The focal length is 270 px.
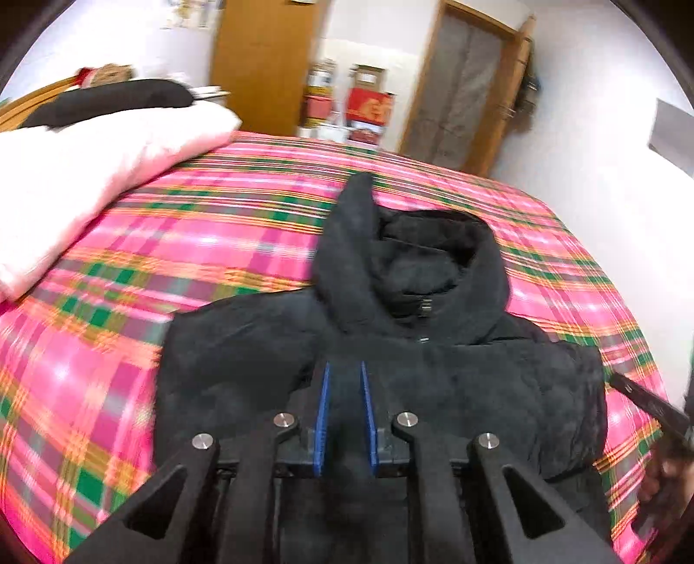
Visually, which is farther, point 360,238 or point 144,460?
point 360,238

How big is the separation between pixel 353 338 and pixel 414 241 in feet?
0.730

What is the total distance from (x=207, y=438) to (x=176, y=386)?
12.3 cm

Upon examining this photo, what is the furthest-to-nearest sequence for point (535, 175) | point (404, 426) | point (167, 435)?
point (535, 175) → point (167, 435) → point (404, 426)

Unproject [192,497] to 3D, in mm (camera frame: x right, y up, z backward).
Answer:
(-36, -48, -42)

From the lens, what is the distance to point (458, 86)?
6.305ft

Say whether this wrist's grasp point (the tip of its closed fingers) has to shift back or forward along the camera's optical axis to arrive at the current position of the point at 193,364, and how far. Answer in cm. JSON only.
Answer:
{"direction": "forward", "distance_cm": 4.1}

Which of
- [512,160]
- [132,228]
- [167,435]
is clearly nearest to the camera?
[167,435]

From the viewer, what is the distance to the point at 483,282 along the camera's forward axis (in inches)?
11.76

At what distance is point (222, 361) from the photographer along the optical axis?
18.2 centimetres

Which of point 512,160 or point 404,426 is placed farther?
point 512,160

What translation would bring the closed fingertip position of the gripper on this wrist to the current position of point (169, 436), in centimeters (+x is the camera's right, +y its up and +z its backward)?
(-11.6, -5.8, -0.3)

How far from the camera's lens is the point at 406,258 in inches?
13.05

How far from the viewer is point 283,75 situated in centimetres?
145.9

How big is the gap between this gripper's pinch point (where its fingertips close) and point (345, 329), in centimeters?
12.6

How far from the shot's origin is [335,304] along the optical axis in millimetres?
268

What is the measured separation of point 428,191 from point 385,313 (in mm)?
577

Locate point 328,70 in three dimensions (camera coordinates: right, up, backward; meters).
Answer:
(-0.119, 1.982, -1.693)

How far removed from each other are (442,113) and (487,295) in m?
2.850

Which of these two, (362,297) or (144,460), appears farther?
(362,297)

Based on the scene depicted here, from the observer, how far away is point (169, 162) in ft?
1.732

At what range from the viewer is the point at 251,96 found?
61.21 inches

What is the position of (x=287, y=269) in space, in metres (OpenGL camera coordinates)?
(-0.074, 0.039, -0.353)

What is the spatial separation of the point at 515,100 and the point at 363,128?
4.502ft

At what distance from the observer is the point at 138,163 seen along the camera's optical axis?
414 mm

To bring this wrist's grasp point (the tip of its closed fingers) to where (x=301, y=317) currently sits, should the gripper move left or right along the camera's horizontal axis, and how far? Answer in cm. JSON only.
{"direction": "left", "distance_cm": 4.0}

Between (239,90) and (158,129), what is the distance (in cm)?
165.5
